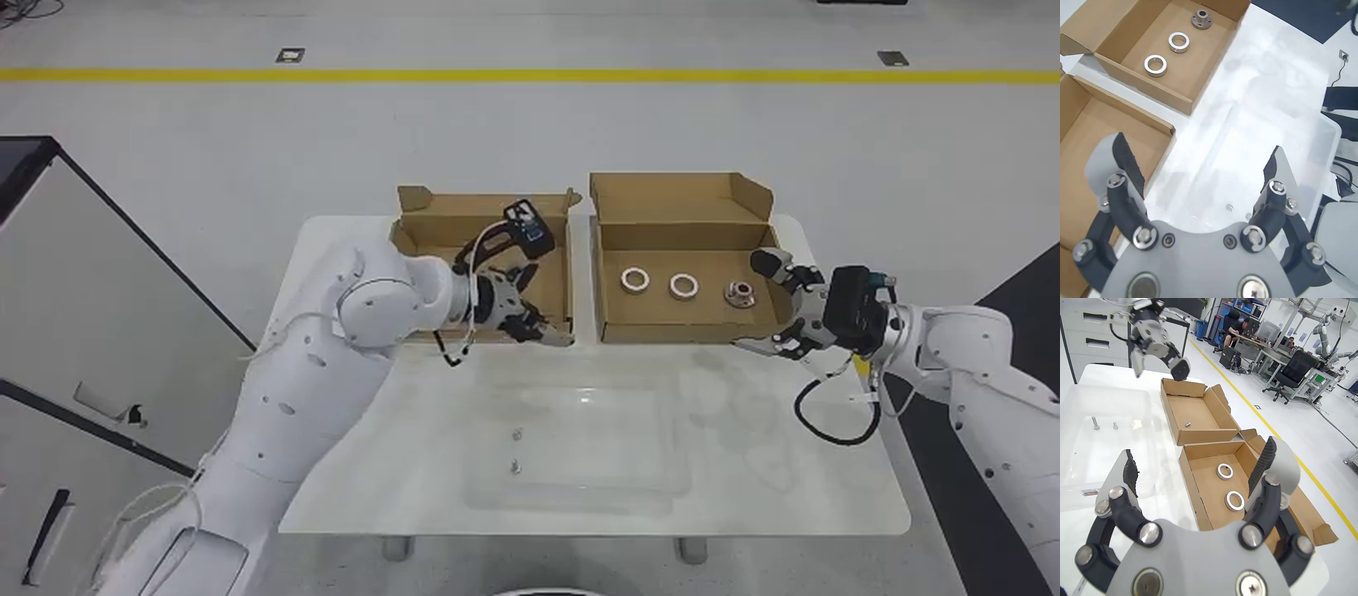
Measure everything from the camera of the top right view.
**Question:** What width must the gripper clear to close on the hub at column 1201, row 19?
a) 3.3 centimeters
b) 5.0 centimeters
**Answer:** b) 5.0 centimeters

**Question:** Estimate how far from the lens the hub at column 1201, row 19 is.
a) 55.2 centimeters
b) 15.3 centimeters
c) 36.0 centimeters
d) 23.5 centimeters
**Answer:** c) 36.0 centimeters

